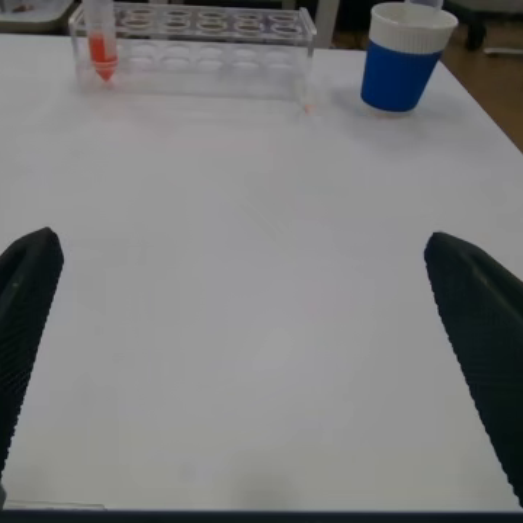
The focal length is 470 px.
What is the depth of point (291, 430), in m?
0.240
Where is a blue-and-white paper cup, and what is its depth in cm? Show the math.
Pixel: (410, 31)
Edges: (367, 52), (436, 62)
Size in the image = sqrt((436 - 367)^2 + (62 - 52)^2) = 70 px
True size: about 6.5 cm
Distance = focal length * true size / size in the image = 470 * 6.5 / 70 = 43.6 cm
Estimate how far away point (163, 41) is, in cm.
49.8
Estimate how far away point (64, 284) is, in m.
0.305
